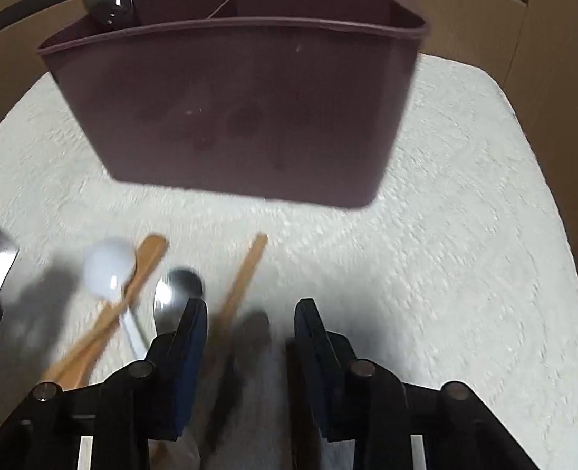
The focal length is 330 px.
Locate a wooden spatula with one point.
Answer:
(141, 271)

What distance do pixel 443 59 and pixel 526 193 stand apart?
0.610 ft

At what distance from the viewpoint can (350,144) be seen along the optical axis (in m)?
0.141

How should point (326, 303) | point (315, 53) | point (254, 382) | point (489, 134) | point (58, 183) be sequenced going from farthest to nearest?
point (489, 134)
point (58, 183)
point (326, 303)
point (254, 382)
point (315, 53)

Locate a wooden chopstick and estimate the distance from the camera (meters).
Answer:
(247, 276), 0.159 meters

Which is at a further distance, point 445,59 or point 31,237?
point 445,59

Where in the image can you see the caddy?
(241, 102)

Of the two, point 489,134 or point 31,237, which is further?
point 489,134

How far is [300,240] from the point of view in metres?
0.170

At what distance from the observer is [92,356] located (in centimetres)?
13.0

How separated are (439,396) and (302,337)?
4.9 cm

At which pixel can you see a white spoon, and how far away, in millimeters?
(109,268), 159 millimeters

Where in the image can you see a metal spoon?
[175, 292]

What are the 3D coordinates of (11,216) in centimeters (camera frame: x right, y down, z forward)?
(-20.9, -1.2, 18.0)

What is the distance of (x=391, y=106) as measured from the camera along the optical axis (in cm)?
12.1

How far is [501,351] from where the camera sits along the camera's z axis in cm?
13.4

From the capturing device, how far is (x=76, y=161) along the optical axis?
0.207 metres

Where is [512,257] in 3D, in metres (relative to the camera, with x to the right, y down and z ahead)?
(0.136, 0.014, 0.162)

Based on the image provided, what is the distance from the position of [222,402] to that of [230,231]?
0.293ft

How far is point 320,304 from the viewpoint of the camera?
5.97 inches

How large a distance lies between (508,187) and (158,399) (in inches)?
9.26

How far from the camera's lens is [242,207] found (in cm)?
18.2
